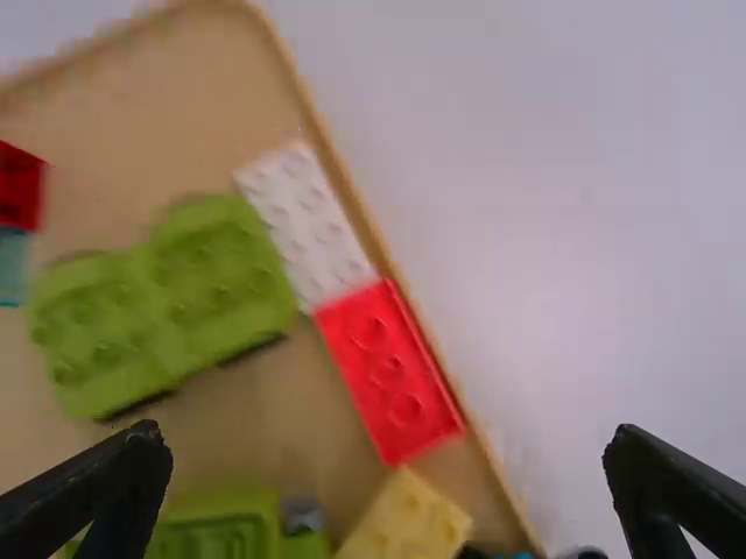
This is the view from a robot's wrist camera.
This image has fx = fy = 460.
**Question:** Which side of the fingers is the block at [402, 398] on, and how far over? Use cm. Reply in plain English.
**Answer:** The left-right offset of the block at [402, 398] with respect to the end effector is 0.7 cm right.

**Question:** How far forward must the end effector still travel before its fingertips draw level with the block at [402, 398]? Use cm. Reply in plain English.
**Answer:** Depth-wise, along the approach, the block at [402, 398] lies in front of the fingers by 6.5 cm.

